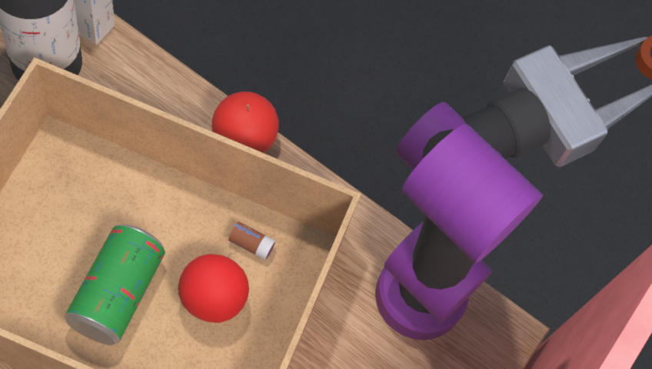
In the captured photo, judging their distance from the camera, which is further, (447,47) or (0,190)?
(447,47)

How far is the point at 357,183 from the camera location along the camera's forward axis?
227.2 centimetres

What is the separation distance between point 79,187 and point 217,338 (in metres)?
0.250

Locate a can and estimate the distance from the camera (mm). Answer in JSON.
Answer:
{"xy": [115, 284], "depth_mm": 1090}

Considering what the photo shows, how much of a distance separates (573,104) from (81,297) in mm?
589

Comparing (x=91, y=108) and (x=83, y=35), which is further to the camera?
(x=83, y=35)

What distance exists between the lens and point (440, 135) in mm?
1072

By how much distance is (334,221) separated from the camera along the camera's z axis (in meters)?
1.187

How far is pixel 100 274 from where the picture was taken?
1.095 meters

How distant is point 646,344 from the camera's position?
7.208 ft

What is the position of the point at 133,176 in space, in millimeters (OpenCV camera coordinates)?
(-233, -10, 1220)

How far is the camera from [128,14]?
2.385 meters

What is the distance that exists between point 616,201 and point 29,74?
62.52 inches

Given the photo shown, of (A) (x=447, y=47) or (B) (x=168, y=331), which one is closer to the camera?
(B) (x=168, y=331)

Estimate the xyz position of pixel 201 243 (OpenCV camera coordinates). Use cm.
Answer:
(-14.7, 7.0, 119.4)

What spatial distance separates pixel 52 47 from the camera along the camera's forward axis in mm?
1178

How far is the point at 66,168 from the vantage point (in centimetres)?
121.2

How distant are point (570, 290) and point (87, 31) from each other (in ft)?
4.400
